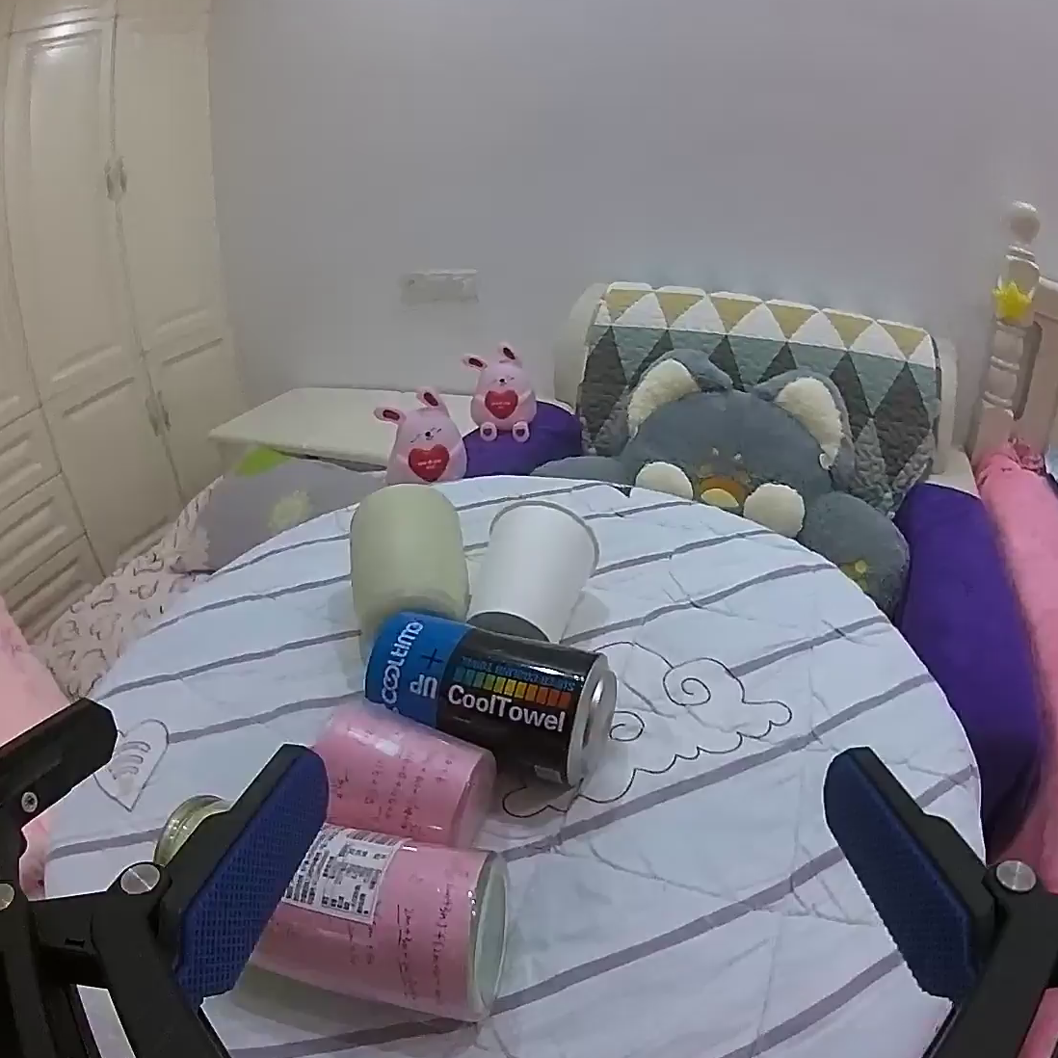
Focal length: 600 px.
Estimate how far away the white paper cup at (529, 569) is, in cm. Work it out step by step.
Physical span ~ 6.0 cm
Edges: (485, 555), (583, 586)
Span in the image = sqrt((583 - 485)**2 + (586 - 555)**2) = 103 px
Depth = focal length * physical span / span in the image = 600 * 6.0 / 103 = 35.0 cm
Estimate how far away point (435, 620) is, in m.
0.288
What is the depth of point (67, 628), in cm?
102.7
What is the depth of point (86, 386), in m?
1.264
